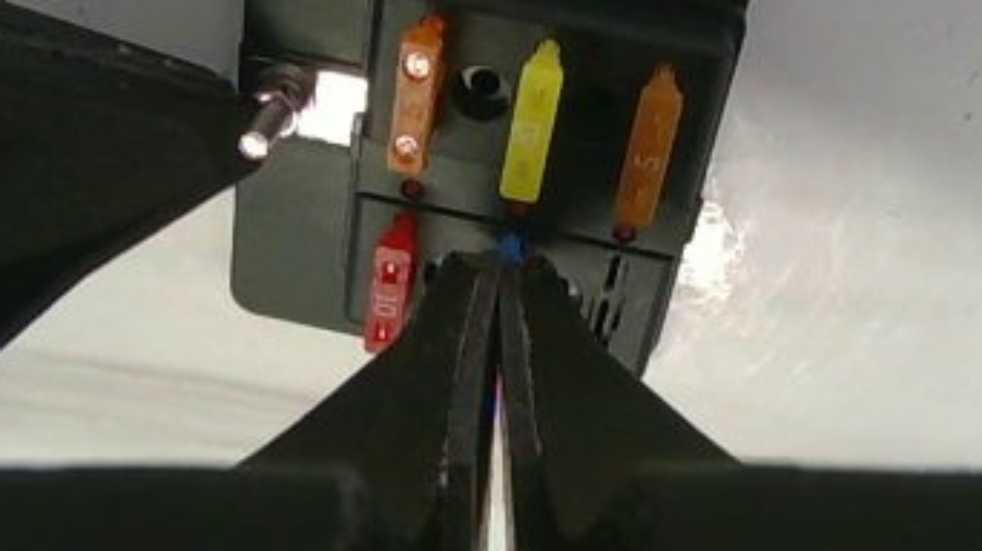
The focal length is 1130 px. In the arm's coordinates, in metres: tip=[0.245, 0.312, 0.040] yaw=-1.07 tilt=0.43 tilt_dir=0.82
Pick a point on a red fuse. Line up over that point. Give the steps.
Red fuse: at (391, 265)
Where the gripper would land: (488, 242)
Gap right in the image ~ -0.013 m
Gap up in the image ~ -0.002 m
Image right, in the arm's axes = (cos(yaw), sin(yaw)) = (cos(-1.07), sin(-1.07)) = (0.480, -0.877)
Image up, in the arm's axes = (-sin(yaw), cos(yaw)) = (0.877, 0.480)
Move = gap right * image right + gap up * image up = -0.013 * (0.480, -0.877) + (-0.002) * (0.877, 0.480) = (-0.008, 0.010) m
New position = tip + move = (0.245, 0.312) + (-0.008, 0.010) = (0.237, 0.322) m
Length of the move = sqrt((-0.008)**2 + 0.010**2) = 0.013 m
Lined up to begin with (within 0.02 m)? 0.013 < 0.02, so yes
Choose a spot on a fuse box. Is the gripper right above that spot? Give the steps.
Fuse box: at (526, 12)
Where the gripper would land: (488, 242)
Gap right in the image ~ 0.005 m
Gap up in the image ~ 0.035 m
Image right, in the arm's axes = (cos(yaw), sin(yaw)) = (cos(-1.07), sin(-1.07)) = (0.480, -0.877)
Image up, in the arm's axes = (-sin(yaw), cos(yaw)) = (0.877, 0.480)
Move = gap right * image right + gap up * image up = 0.005 * (0.480, -0.877) + 0.035 * (0.877, 0.480) = (0.033, 0.012) m
New position = tip + move = (0.245, 0.312) + (0.033, 0.012) = (0.278, 0.324) m
Length of the move = sqrt(0.033**2 + 0.012**2) = 0.035 m
Lined up (within 0.02 m)? 0.035 >= 0.02, so no
